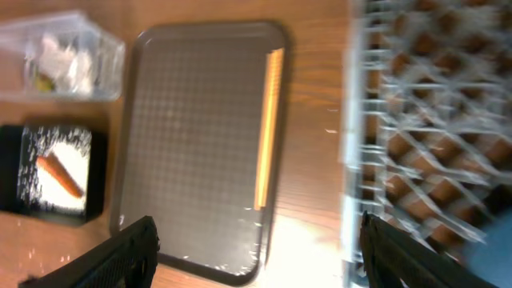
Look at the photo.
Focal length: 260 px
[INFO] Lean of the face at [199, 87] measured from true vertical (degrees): 90
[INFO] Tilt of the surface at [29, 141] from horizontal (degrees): 1
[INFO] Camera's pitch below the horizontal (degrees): 72
